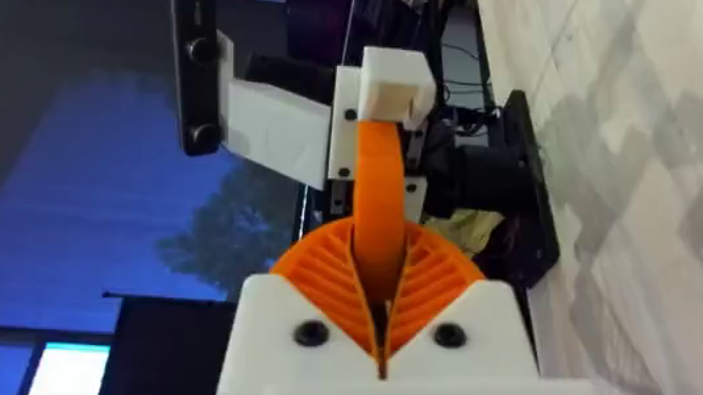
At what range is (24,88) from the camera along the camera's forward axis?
9.552 feet

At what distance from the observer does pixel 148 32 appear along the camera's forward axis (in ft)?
10.727

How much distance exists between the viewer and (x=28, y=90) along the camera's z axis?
9.539 feet

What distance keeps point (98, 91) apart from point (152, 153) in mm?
584

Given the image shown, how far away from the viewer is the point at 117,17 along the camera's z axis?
3.317 meters

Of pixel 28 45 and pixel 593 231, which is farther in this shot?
pixel 28 45

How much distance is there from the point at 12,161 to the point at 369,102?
3.016 meters

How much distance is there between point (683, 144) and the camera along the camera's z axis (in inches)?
10.22

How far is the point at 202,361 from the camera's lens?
5.838 ft

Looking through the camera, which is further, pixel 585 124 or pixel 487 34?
pixel 487 34

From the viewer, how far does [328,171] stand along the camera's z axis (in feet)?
1.016

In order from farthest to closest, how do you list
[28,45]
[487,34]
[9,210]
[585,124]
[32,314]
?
[28,45], [9,210], [32,314], [487,34], [585,124]

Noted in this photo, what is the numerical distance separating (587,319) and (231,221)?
2.408m

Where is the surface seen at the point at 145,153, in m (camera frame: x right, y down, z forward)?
(-1.161, -0.249, 2.766)

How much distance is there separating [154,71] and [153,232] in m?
1.153

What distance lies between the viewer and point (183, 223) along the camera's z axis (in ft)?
8.412

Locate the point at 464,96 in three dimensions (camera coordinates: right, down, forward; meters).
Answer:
(0.663, -0.594, 2.815)

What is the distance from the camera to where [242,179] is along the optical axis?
9.009 feet

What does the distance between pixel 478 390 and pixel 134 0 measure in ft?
12.863

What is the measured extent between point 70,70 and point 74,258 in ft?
4.277

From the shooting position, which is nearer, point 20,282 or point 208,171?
point 20,282

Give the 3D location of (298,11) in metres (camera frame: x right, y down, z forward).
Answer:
(-0.201, -0.707, 1.840)

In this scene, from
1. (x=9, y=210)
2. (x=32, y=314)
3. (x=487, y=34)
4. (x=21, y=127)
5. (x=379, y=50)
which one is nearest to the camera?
(x=379, y=50)
